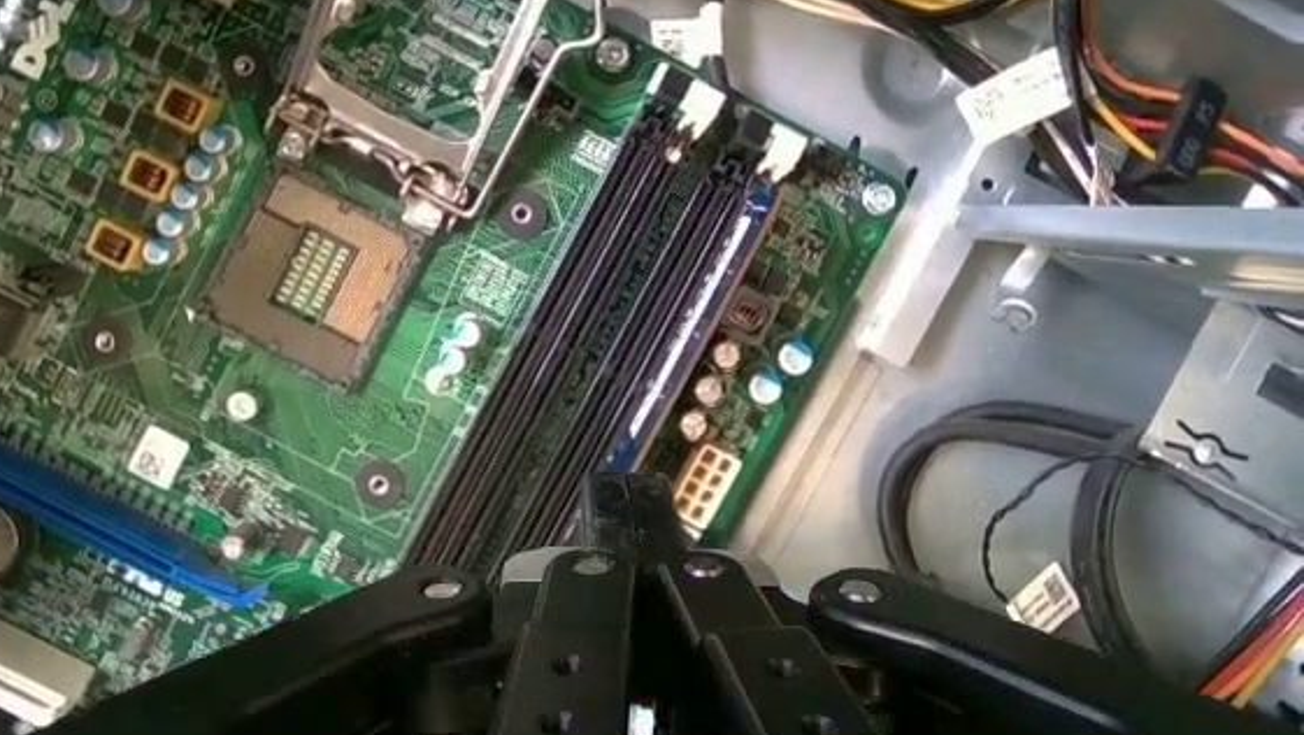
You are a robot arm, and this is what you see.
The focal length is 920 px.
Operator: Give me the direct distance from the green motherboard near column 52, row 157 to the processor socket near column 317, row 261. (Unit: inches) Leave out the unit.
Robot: 2.7
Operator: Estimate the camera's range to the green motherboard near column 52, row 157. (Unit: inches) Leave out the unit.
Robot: 8.6
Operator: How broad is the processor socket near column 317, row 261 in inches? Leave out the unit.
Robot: 1.6
